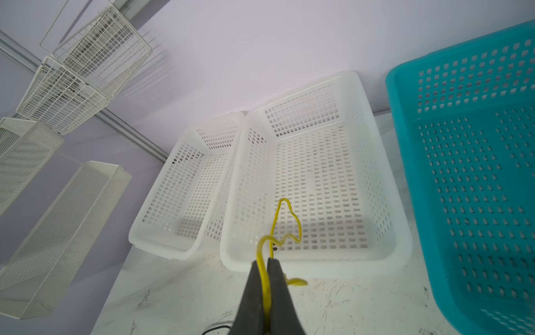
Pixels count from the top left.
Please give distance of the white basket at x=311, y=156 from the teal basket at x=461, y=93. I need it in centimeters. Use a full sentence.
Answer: The direct distance between the white basket at x=311, y=156 and the teal basket at x=461, y=93 works out to 27.2 cm.
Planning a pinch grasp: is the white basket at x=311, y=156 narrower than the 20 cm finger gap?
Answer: no
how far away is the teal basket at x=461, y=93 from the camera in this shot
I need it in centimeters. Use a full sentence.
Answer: The teal basket at x=461, y=93 appears at a camera distance of 31.7 cm.
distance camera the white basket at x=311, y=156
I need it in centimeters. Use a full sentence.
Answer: The distance from the camera to the white basket at x=311, y=156 is 43.8 cm.
